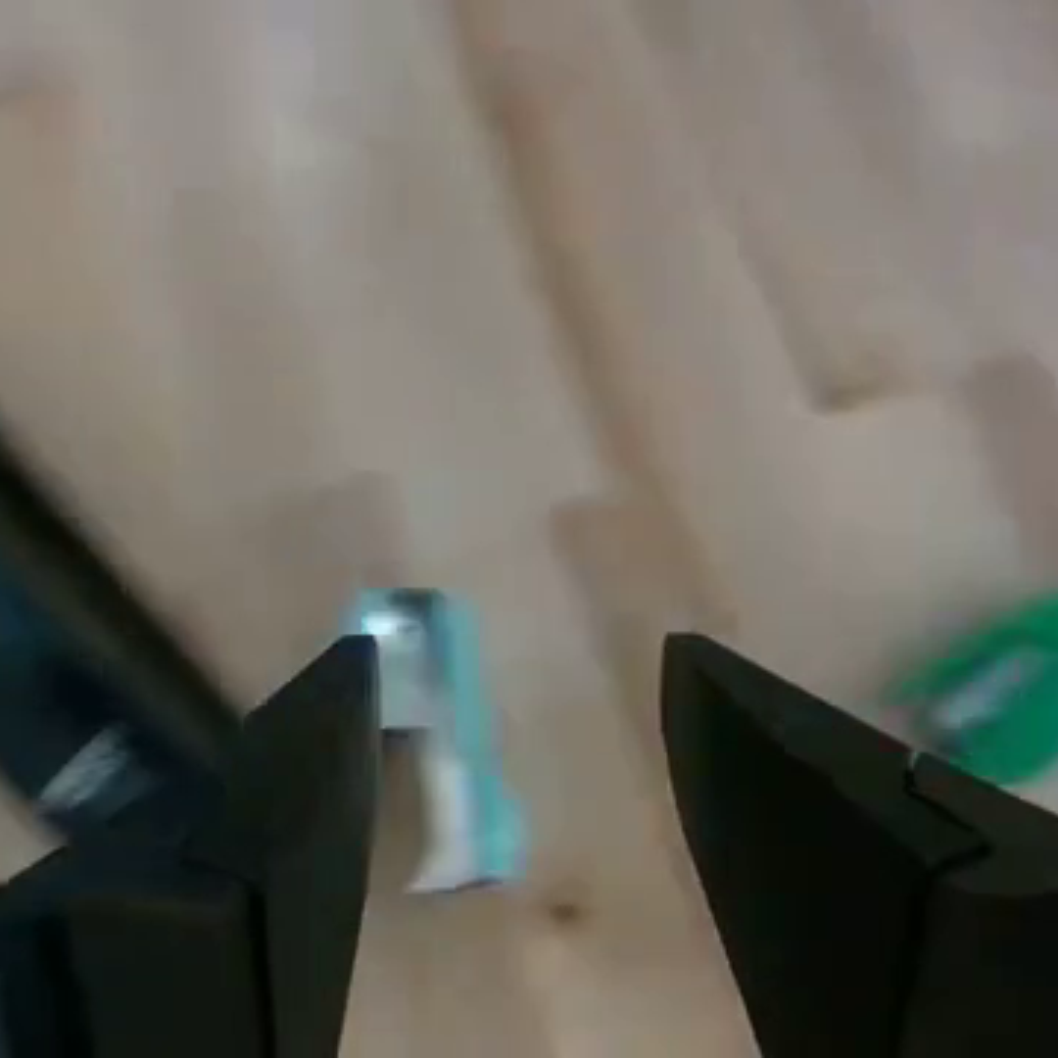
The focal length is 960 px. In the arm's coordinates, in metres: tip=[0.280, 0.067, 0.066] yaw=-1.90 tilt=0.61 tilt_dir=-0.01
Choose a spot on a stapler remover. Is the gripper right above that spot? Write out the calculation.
Stapler remover: at (442, 771)
Going straight down, the gripper lands at: (588, 709)
Error right in the picture ≈ -0.022 m
Error up in the picture ≈ -0.011 m
Picture right, in the arm's axes = (cos(yaw), sin(yaw)) = (cos(-1.90), sin(-1.90)) = (-0.323, -0.946)
Picture up, in the arm's axes = (-sin(yaw), cos(yaw)) = (0.946, -0.323)
Move = error right × picture right + error up × picture up = -0.022 × (-0.323, -0.946) + (-0.011) × (0.946, -0.323) = (-0.003, 0.024) m
New position = tip + move = (0.280, 0.067) + (-0.003, 0.024) = (0.277, 0.091) m
Distance to move = √((-0.003)² + 0.024²) = 0.024 m
Lined up (within 0.02 m)? 0.024 ≥ 0.02, so no
